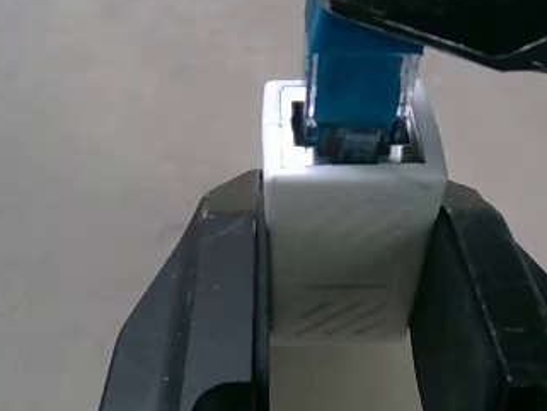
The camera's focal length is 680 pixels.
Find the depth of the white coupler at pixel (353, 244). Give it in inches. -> 3.2
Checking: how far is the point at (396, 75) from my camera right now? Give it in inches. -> 2.7
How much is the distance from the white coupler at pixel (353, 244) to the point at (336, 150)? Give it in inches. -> 0.5
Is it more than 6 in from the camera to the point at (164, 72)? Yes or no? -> No
